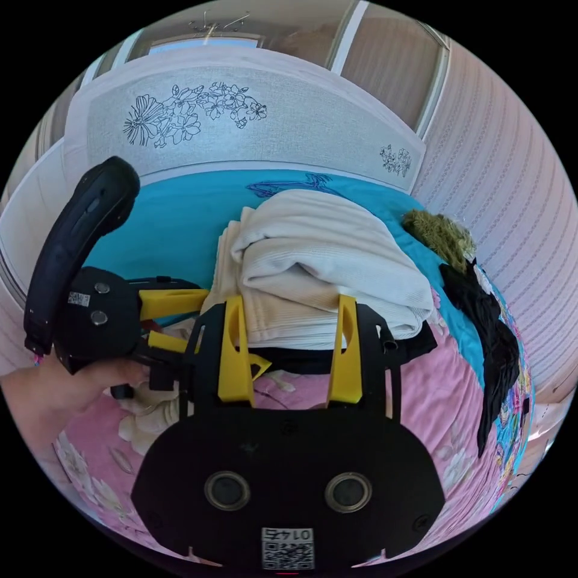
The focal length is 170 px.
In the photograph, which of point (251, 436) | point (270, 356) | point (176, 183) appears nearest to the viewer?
point (251, 436)

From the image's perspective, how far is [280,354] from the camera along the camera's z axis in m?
0.16

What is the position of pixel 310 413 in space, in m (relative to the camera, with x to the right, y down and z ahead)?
(0.006, 0.039, 0.048)

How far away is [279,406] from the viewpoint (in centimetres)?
15.4

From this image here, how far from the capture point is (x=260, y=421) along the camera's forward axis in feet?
0.15

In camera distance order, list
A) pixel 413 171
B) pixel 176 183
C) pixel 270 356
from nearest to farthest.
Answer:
pixel 270 356
pixel 176 183
pixel 413 171

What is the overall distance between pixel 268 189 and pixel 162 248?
1.142 ft

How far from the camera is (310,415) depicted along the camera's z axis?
48mm

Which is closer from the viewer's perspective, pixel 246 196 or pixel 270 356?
pixel 270 356

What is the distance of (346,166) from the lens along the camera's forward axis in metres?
0.60

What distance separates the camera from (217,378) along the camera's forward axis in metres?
0.06

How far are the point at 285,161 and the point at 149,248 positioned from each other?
0.52 m

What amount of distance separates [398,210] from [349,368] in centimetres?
84.8

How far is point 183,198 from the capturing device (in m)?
0.33

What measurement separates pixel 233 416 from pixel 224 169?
60.9cm

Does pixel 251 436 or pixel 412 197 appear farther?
pixel 412 197

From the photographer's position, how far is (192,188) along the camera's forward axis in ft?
1.19

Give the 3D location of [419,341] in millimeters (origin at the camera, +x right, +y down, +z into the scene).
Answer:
(191, 66, 203)

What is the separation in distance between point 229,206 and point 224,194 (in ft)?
0.24

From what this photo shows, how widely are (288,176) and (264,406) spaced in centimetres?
63.7

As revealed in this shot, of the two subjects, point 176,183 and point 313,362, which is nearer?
point 313,362

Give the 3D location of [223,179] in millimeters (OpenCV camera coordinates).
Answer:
(-200, -346, 411)

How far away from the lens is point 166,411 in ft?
0.39
